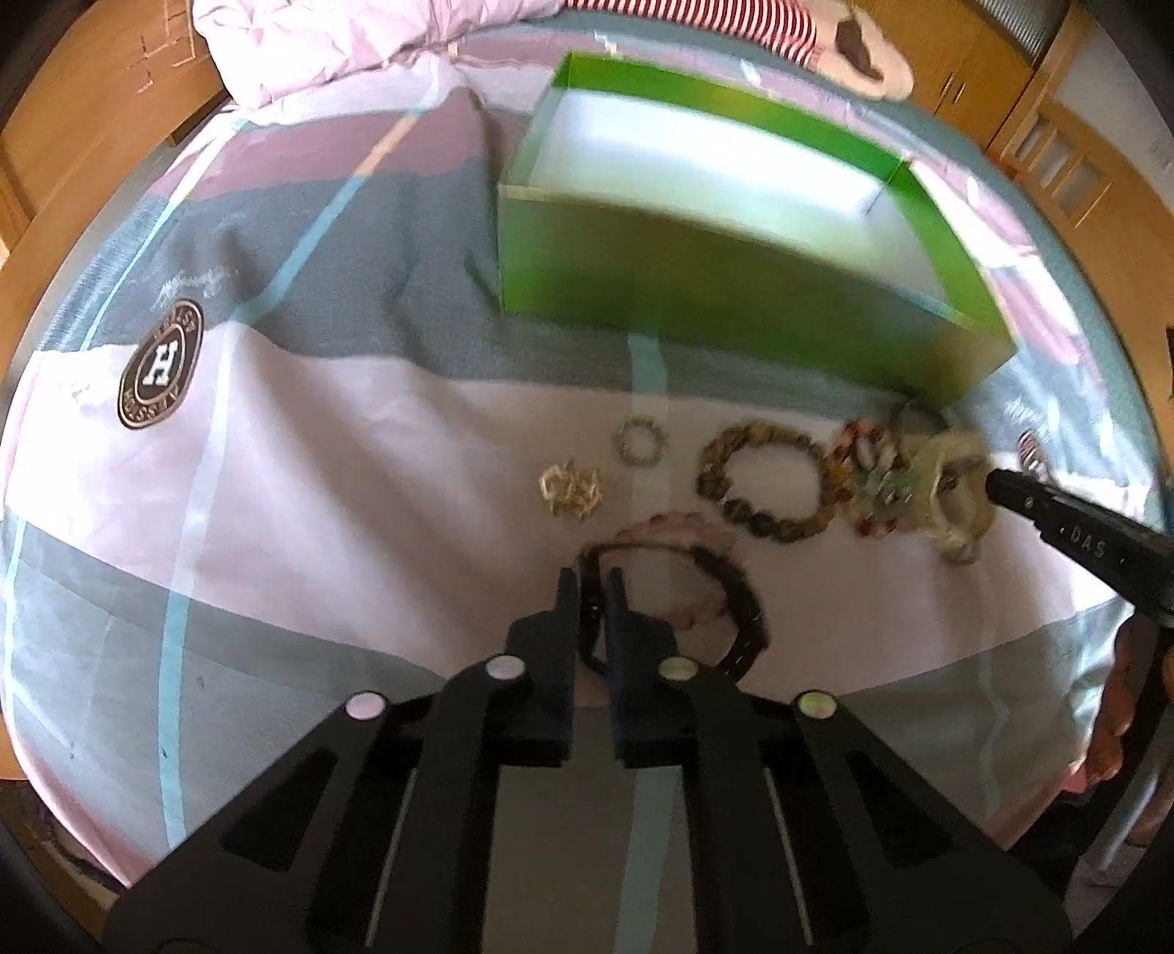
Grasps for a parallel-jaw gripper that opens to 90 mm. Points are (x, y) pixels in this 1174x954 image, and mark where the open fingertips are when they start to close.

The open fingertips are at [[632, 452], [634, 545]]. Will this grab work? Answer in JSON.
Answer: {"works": false, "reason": "misses"}

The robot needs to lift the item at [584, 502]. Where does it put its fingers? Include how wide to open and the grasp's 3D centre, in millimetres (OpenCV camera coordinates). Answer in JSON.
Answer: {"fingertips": [[515, 476], [624, 508]], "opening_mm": 43, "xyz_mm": [-6, 10, 169]}

